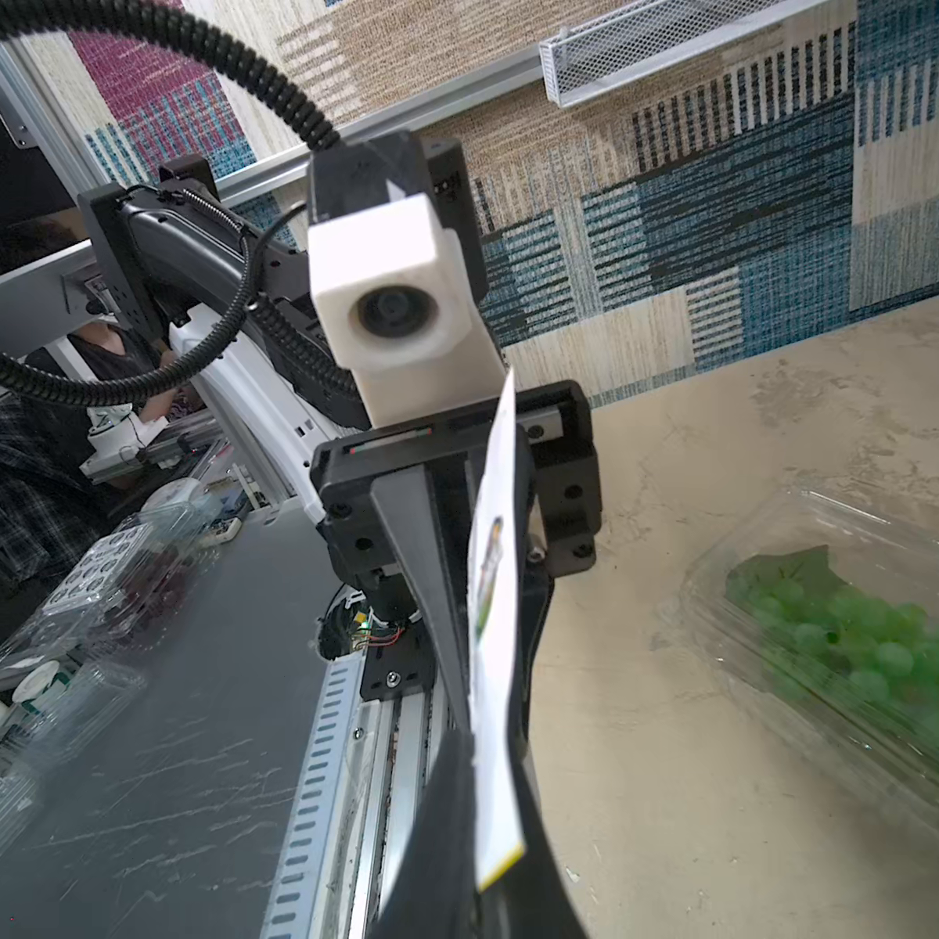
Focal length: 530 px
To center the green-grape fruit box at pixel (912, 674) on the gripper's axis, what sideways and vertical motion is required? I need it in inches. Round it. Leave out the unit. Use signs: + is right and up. 10, -6
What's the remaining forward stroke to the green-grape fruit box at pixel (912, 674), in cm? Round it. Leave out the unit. 16
